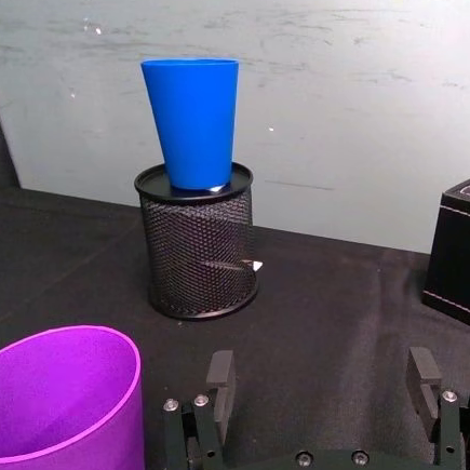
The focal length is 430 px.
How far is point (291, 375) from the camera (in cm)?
26.5
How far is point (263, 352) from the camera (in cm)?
28.4
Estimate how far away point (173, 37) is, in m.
0.690
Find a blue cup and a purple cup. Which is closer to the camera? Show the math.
Blue cup: pixel (190, 91), depth ≈ 25.6 cm
Purple cup: pixel (47, 412), depth ≈ 18.5 cm
Comparison: 18.5 < 25.6
Closer: purple cup
